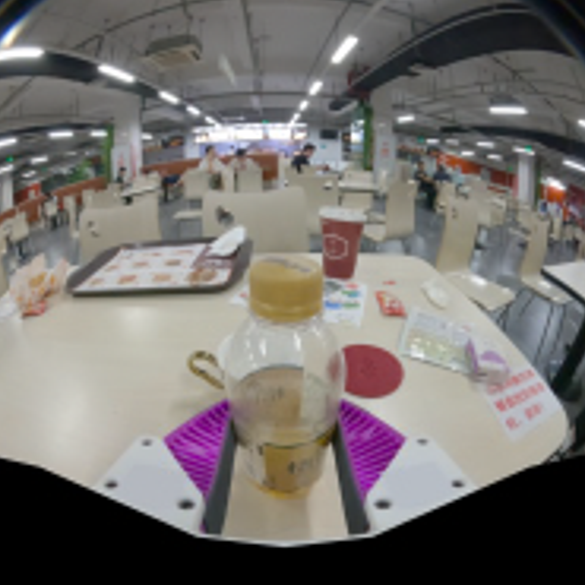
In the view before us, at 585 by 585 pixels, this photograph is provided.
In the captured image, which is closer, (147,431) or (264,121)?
(147,431)

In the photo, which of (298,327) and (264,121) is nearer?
(298,327)

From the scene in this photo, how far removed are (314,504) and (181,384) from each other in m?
0.19

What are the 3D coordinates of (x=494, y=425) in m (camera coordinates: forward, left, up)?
(0.210, -0.222, -0.143)

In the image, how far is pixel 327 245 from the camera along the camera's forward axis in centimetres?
50.5

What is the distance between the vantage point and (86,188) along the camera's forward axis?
4999mm

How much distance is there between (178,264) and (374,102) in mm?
6863

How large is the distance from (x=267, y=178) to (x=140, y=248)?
6.26 metres

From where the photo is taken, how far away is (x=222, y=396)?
268 mm

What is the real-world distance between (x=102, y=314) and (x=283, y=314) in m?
0.44

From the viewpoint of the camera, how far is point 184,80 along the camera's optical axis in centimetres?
450.1

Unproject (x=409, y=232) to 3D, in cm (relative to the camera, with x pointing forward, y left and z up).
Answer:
(196.4, -90.3, 46.4)

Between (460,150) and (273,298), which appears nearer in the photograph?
(273,298)

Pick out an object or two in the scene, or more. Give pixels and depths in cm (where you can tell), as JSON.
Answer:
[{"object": "clear plastic bag", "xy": [437, 336]}, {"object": "red cup", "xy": [339, 245], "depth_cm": 49.1}, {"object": "printed card", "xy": [520, 400]}, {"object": "tray", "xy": [153, 267], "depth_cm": 55.6}, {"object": "pale table", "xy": [121, 355], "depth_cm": 30.9}, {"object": "red round coaster", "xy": [371, 368], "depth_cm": 30.9}]

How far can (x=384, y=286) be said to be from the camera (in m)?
0.51

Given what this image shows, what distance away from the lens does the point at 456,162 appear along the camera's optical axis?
6.10 metres

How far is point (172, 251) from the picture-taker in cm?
64.6

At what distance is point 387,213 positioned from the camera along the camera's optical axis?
5.689 feet
